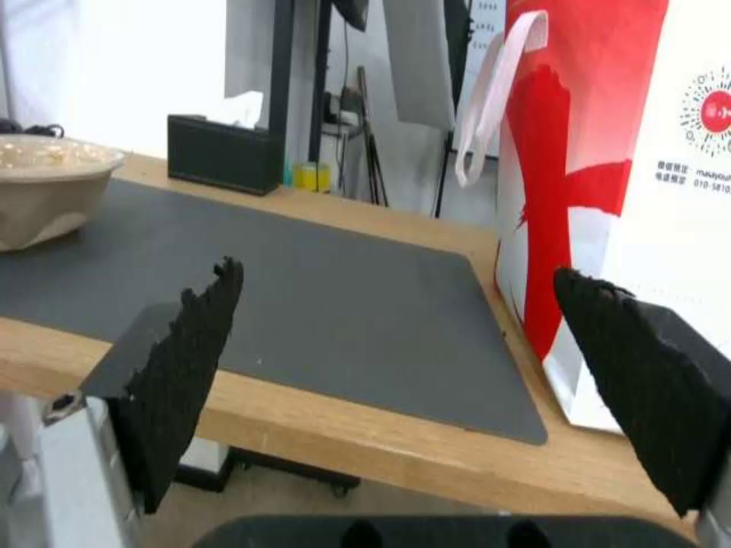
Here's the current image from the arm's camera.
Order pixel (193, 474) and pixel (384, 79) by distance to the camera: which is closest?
pixel (193, 474)

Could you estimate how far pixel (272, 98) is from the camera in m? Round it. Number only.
1.00

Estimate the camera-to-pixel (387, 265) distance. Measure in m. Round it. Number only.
0.56

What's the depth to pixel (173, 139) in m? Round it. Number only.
0.76

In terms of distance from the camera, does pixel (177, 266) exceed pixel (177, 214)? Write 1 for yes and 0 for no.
0

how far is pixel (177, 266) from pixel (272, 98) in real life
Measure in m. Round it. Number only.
0.66

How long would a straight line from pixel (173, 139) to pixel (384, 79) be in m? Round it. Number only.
2.47

